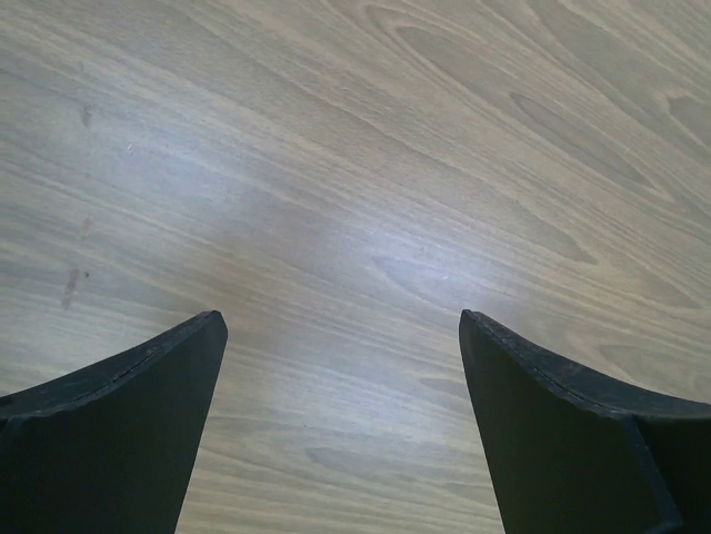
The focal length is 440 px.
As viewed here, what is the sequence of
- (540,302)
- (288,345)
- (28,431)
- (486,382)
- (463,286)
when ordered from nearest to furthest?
(28,431), (486,382), (288,345), (463,286), (540,302)

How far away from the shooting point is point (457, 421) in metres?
0.322

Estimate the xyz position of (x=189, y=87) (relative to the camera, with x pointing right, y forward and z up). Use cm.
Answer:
(-9.6, 24.5, 10.5)

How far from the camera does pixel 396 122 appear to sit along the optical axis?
28.6 centimetres

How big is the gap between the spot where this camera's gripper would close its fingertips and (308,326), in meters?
0.134

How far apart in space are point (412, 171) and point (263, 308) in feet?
0.436

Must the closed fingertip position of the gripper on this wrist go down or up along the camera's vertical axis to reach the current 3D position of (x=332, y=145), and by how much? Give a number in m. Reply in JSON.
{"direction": "up", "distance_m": 0.097}

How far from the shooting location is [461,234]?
12.15 inches

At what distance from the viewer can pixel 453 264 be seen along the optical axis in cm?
30.9

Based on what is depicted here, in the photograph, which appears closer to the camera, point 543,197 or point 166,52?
point 166,52

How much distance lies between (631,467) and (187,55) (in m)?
0.272

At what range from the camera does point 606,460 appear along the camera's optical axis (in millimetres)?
65

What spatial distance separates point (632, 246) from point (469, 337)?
0.968 ft

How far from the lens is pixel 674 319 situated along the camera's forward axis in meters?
0.385

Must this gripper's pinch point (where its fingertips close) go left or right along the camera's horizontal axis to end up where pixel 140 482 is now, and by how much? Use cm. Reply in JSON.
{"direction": "left", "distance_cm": 4.2}

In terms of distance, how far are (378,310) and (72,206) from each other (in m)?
0.189

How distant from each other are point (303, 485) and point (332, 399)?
6.1cm

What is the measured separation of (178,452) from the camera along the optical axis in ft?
0.374

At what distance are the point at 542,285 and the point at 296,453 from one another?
219 millimetres

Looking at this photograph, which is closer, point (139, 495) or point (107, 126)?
point (139, 495)

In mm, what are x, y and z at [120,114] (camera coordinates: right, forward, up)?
(-130, 235, 87)

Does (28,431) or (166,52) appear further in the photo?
(166,52)

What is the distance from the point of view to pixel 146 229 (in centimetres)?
24.4

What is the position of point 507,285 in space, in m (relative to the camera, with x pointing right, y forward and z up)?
(0.111, 0.325, -0.009)

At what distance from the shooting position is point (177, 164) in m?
0.246

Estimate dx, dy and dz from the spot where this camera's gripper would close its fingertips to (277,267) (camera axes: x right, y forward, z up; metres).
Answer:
(-0.045, 0.120, 0.020)

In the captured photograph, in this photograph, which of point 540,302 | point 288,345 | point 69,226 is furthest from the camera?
point 540,302
